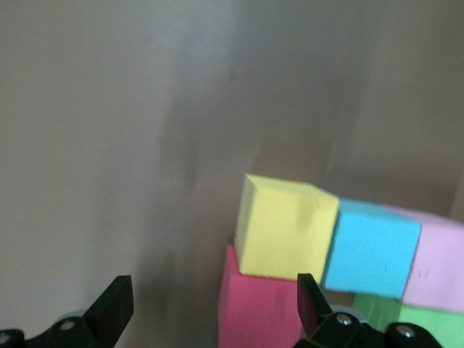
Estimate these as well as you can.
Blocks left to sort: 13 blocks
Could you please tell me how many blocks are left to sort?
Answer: There are 13 blocks left to sort.
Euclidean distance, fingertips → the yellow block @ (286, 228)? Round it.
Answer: Around 6 cm
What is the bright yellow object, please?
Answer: A yellow block
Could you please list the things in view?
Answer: Colourful blocks, black gripper fingers, grey surface
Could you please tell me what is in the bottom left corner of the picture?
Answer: It is a black gripper finger.
